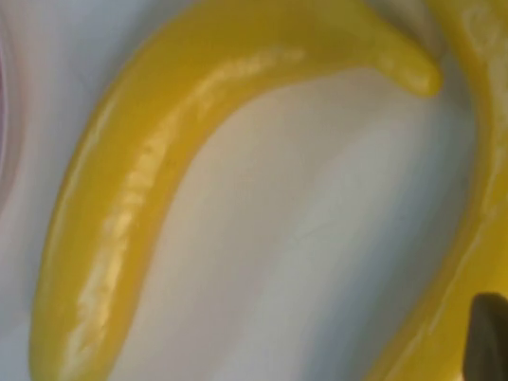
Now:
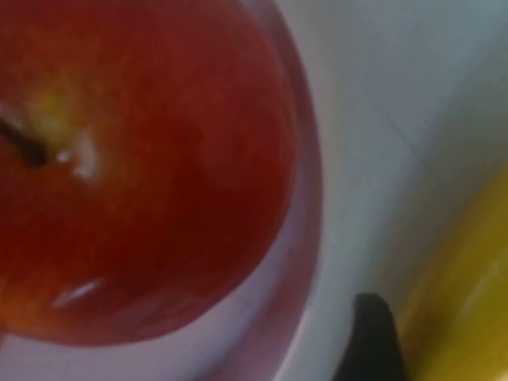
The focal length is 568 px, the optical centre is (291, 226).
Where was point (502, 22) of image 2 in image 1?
out of view
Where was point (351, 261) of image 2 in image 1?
[43, 154]
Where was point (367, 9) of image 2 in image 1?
out of view
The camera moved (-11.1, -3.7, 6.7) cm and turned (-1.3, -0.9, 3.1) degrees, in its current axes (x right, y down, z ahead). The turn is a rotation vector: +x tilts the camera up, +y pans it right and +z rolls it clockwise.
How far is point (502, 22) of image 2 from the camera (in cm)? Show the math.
In image 1: out of view, so can't triangulate
Estimated depth ~ 14.5 cm
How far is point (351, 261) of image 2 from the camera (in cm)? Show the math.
In image 1: (43, 154)
Lens distortion: small
Corrected for the turn = (43, 154) rotated by (1.3, 0.9, -3.1) degrees = (49, 155)
Disparity in x = 49 - 351 = -302 px
Pixels from centre = 49 - 291 = -242 px
Depth = (focal length * move right - pixels from centre * move ahead) / disparity = (568 * (-11.1) - (-242) * 6.7) / (-302) = (-6304.8 - (-1621.4)) / (-302) = -4683.4 / (-302) = 15.5 cm
